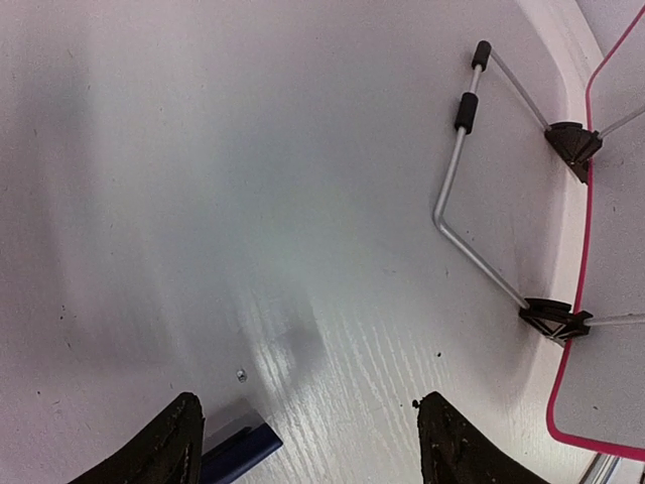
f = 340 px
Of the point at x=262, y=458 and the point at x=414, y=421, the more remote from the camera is the point at x=414, y=421.
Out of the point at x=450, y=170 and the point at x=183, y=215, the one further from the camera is the point at x=450, y=170.
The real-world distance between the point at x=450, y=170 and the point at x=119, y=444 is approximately 19.5 cm.
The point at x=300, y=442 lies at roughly 12.2 cm from the camera.
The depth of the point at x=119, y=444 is 9.3 cm.
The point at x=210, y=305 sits 11.5 cm from the camera.
